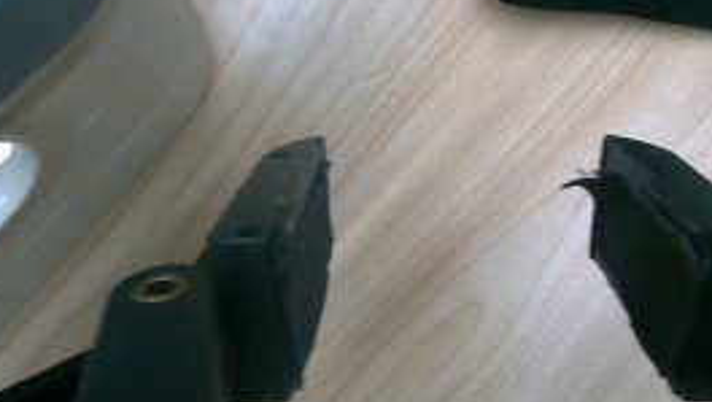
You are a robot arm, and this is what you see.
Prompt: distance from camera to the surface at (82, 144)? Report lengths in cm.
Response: 12.1 cm

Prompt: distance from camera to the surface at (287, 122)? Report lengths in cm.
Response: 16.5 cm

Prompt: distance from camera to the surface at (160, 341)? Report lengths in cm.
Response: 6.8 cm

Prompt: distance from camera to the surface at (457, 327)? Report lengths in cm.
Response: 15.7 cm

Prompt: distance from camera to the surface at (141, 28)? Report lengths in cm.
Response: 11.5 cm

